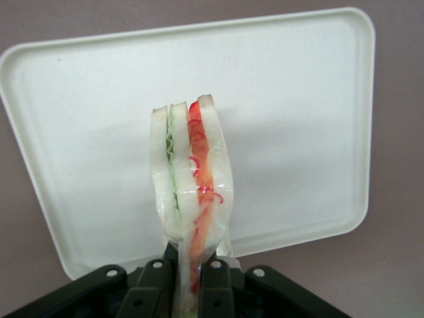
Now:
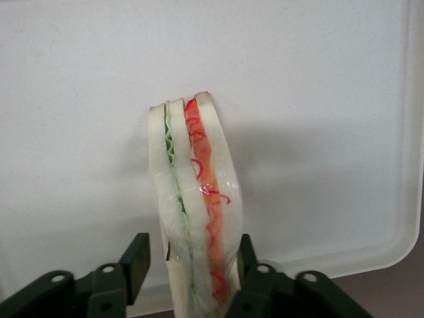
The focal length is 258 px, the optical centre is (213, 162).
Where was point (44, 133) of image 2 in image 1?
[106, 140]
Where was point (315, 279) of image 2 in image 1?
on the gripper
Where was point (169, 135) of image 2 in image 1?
moved
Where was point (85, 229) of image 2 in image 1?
[132, 209]
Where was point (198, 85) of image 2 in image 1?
[215, 106]
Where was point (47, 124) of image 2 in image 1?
[109, 133]
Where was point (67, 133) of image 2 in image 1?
[123, 140]
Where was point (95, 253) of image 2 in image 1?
[139, 226]
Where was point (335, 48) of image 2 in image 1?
[309, 80]
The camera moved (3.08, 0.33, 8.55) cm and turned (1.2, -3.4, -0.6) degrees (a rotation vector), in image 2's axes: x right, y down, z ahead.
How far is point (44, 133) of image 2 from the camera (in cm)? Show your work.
Match in image 1: (106, 140)
Lens distortion: small
Corrected for the turn = (106, 140) rotated by (-1.2, 3.4, 0.6) degrees = (124, 145)
Shift in x = 124 - 44 = 80 px
Pixels from centre = 124 - 213 = -89 px
Depth = (focal length * move right - pixels from centre * move ahead) / shift = (258 * 3.08 - (-89) * 8.55) / 80 = (794.64 - (-760.95)) / 80 = 1555.59 / 80 = 19.4 cm
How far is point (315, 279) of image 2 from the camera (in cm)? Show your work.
Match in image 1: it moves with the camera, so can't triangulate
Depth: about 10.3 cm
